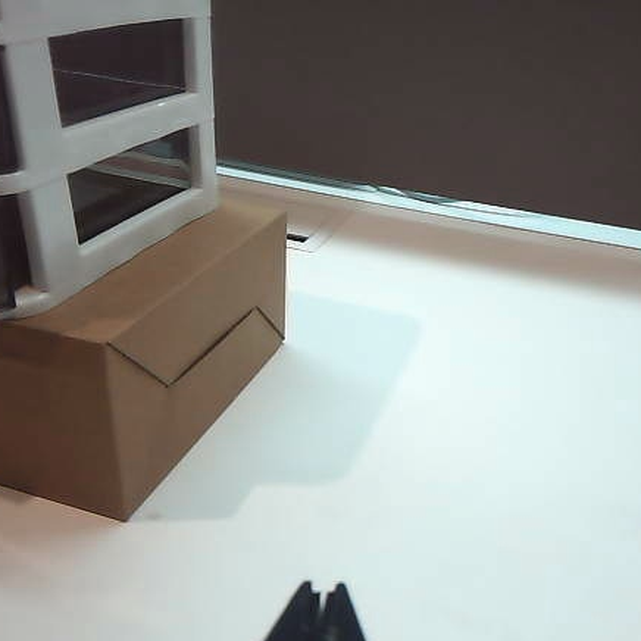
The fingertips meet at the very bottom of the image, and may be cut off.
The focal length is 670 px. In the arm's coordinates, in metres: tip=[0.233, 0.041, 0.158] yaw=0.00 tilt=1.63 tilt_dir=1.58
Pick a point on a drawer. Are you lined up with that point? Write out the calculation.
Drawer: at (49, 221)
Going straight down, the gripper lands: below the picture
Error right in the picture ~ -0.122 m
Error up in the picture ~ 0.178 m
Picture right, in the arm's axes = (cos(yaw), sin(yaw)) = (cos(0.00), sin(0.00)) = (1.000, 0.000)
Picture up, in the arm's axes = (-sin(yaw), cos(yaw)) = (0.000, 1.000)
Move = error right * picture right + error up * picture up = -0.122 * (1.000, 0.000) + 0.178 * (0.000, 1.000) = (-0.122, 0.178) m
Goal = tip + move = (0.233, 0.041) + (-0.122, 0.178) = (0.111, 0.219) m
Distance to move = sqrt((-0.122)**2 + 0.178**2) = 0.216 m
Lined up (within 0.02 m)? 0.216 >= 0.02, so no
